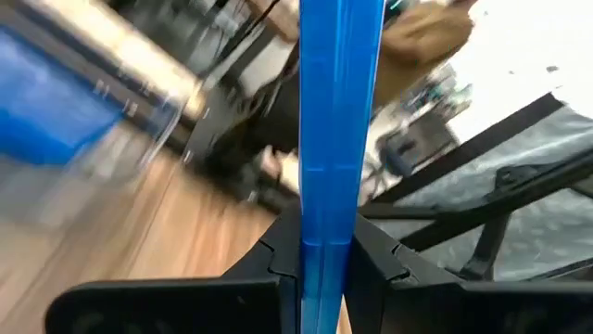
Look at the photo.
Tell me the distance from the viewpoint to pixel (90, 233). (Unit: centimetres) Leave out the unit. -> 28.0
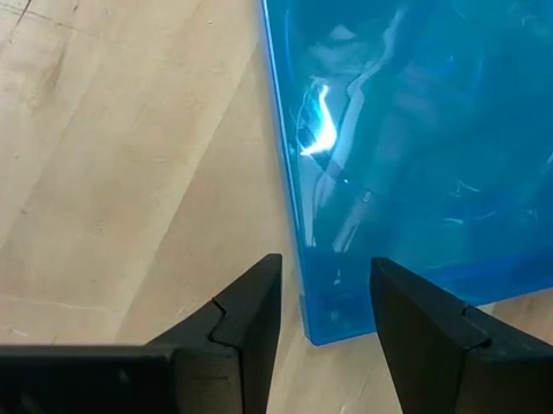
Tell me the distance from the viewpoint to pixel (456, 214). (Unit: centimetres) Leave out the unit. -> 14.4
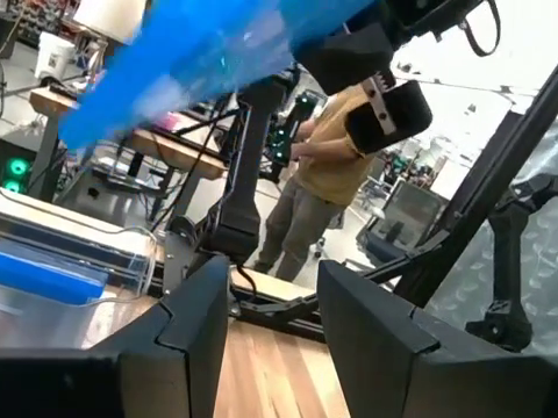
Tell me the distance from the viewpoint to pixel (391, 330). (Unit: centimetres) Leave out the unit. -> 6.9
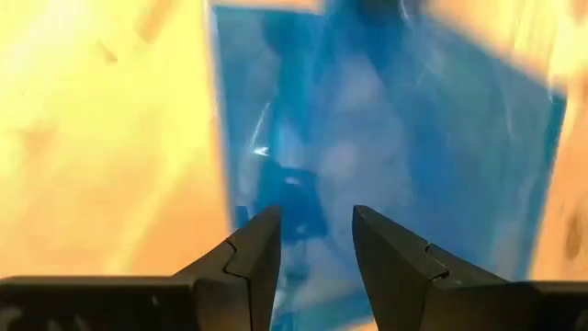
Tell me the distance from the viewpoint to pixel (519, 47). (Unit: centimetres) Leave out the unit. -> 24.9
